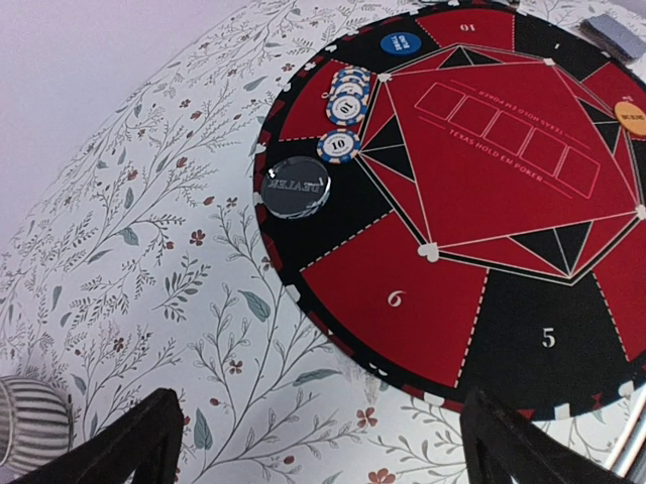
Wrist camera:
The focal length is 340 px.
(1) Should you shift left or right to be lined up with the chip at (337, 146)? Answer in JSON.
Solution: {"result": "right"}
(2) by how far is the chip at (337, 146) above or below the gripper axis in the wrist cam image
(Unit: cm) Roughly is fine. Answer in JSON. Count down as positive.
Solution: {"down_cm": -3}
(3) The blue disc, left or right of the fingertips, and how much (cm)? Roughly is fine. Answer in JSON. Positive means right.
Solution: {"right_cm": 9}
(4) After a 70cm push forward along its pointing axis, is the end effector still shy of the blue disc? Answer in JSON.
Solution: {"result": false}
